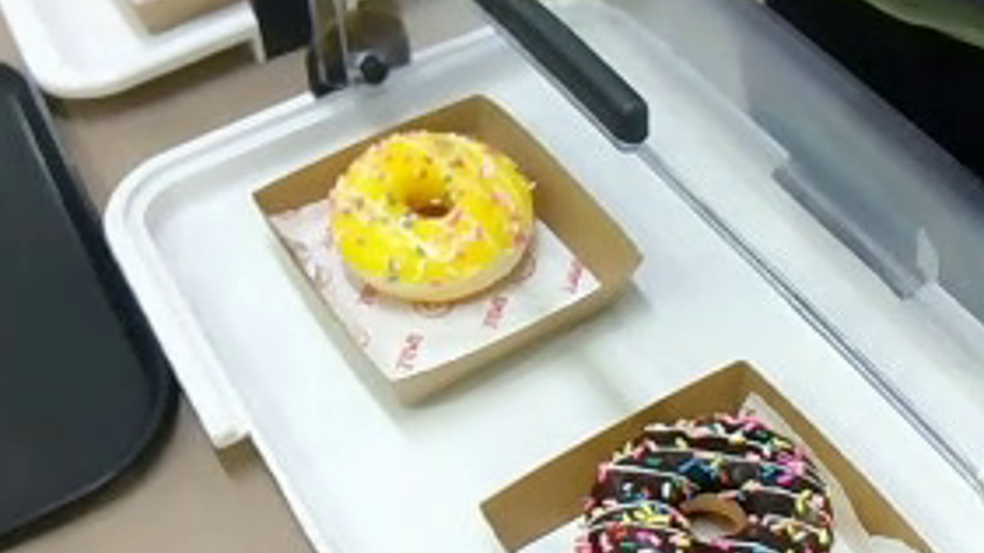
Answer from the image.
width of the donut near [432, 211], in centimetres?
9.3 centimetres
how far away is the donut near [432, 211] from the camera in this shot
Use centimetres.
59.0 centimetres
